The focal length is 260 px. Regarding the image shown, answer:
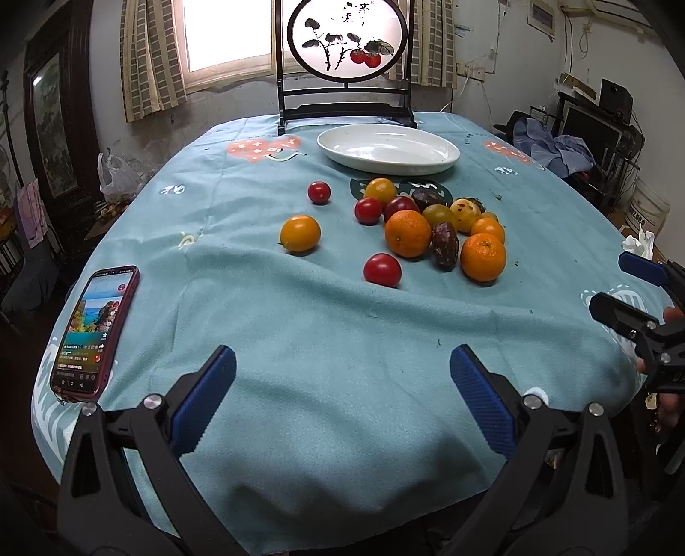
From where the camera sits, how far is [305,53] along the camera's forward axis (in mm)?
503

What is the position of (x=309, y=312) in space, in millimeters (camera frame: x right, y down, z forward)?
(-25, 32, 199)

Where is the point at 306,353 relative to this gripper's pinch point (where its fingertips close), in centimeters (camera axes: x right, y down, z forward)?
(-2.4, 2.1, 4.0)

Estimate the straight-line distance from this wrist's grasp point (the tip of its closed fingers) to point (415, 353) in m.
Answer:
0.066

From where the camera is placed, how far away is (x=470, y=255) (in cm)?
21.4

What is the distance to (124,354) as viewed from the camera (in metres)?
0.156

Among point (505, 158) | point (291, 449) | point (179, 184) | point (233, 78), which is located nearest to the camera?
point (291, 449)

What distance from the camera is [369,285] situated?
0.202m

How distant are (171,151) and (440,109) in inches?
57.26

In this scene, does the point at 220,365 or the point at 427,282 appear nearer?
the point at 220,365

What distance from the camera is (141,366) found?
0.150 meters

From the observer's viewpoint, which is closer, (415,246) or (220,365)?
(220,365)

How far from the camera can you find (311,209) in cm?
31.1

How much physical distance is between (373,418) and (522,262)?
0.231 m

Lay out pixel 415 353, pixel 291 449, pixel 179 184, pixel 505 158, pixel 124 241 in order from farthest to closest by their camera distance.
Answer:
1. pixel 505 158
2. pixel 179 184
3. pixel 124 241
4. pixel 415 353
5. pixel 291 449

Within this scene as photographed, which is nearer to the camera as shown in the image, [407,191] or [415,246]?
[415,246]

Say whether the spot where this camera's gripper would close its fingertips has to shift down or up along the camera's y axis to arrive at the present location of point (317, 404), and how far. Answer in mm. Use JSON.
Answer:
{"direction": "down", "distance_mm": 42}

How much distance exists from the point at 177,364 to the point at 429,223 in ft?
0.802

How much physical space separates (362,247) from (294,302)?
0.302 ft

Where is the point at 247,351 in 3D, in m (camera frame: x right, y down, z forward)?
(-0.068, 0.057, 0.172)

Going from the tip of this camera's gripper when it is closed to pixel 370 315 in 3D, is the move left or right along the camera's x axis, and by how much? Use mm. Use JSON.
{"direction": "right", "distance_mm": 21}

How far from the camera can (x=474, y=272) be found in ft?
0.707

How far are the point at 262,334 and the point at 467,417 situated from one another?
0.150 m

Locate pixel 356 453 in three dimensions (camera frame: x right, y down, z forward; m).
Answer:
(0.007, 0.097, 0.115)

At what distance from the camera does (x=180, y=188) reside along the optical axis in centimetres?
35.8

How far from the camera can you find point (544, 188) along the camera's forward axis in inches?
15.17

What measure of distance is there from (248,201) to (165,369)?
241mm
